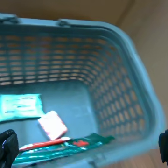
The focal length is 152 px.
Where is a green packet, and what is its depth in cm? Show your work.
Location: (18, 107)
Edges: (16, 94), (19, 119)
Apparent size = sqrt((19 - 16)^2 + (119 - 94)^2) = 25 px
Actual size: about 7.3 cm
Depth = focal length * actual size / apparent size = 152 * 7.3 / 25 = 44.4 cm
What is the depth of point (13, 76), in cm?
43.5
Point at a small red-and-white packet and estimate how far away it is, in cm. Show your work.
Location: (52, 125)
Edges: (45, 114), (60, 137)
Apparent size = sqrt((60 - 45)^2 + (137 - 114)^2) = 27 px
Actual size: about 8.1 cm
Depth = focal length * actual size / apparent size = 152 * 8.1 / 27 = 45.6 cm
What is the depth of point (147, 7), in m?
0.59
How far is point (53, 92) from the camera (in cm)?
51.2
